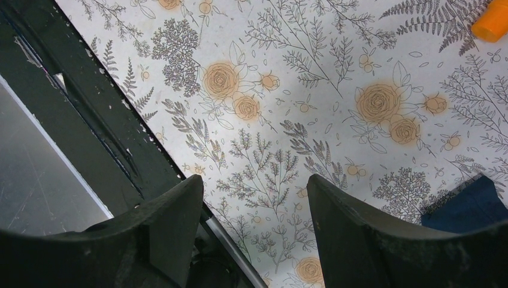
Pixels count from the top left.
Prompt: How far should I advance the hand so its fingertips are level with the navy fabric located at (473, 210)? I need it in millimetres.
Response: 39 millimetres

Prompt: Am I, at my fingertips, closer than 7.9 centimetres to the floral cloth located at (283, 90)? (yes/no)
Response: no

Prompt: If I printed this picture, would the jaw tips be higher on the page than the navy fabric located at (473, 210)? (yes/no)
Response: yes

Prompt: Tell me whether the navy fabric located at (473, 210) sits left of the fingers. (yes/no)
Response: no

